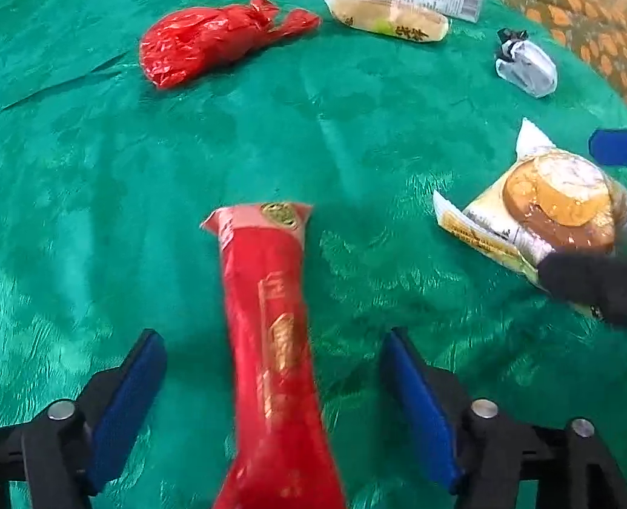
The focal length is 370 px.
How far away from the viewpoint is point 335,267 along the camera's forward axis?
0.454ft

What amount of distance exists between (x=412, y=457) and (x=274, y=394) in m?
0.06

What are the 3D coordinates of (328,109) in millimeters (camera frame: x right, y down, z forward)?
(9, -75, 183)

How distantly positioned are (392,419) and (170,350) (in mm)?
79

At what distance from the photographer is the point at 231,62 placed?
19.5 cm

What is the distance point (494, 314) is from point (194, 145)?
0.15 m

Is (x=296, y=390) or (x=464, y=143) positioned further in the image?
(x=464, y=143)

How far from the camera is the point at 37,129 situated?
16.7 centimetres

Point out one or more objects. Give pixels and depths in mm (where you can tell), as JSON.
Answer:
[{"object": "long red snack wrapper", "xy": [275, 384], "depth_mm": 87}, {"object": "crumpled red plastic bag", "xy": [214, 36], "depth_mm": 175}, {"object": "orange patterned bedspread", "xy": [578, 3]}, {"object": "yellow bread wrapper", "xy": [387, 21], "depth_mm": 222}, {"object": "small crumpled clear wrapper", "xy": [526, 66]}, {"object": "green cloth", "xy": [63, 203], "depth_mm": 144}]

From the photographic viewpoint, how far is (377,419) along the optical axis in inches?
4.41

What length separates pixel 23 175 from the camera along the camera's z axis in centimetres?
15.0

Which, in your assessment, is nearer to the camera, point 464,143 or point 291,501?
point 291,501

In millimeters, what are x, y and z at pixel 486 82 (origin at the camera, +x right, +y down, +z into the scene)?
(123, -117, 216)

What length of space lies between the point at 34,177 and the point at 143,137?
0.210 feet

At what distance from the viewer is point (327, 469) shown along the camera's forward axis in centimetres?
8.1

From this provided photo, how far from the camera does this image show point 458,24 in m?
0.26

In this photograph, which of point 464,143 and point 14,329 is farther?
point 464,143

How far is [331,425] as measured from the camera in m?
0.11
